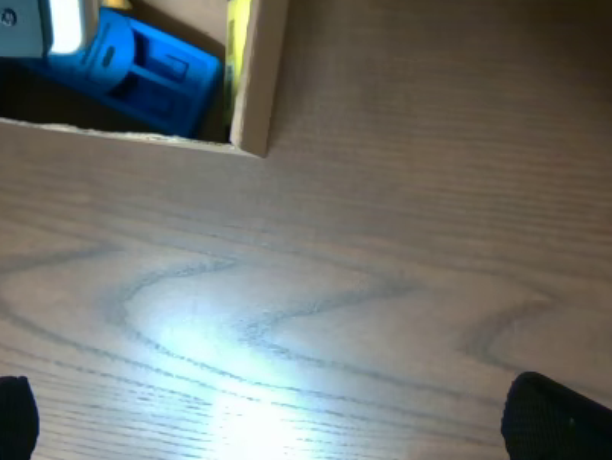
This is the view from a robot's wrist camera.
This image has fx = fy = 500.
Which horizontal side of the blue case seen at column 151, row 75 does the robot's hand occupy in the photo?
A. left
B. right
B. right

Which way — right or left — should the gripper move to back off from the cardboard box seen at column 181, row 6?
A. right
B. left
A. right

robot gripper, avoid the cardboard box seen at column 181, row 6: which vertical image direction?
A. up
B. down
B. down

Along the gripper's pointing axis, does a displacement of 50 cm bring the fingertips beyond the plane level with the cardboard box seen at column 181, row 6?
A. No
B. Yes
B. Yes

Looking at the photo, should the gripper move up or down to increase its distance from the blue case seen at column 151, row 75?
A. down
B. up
A. down

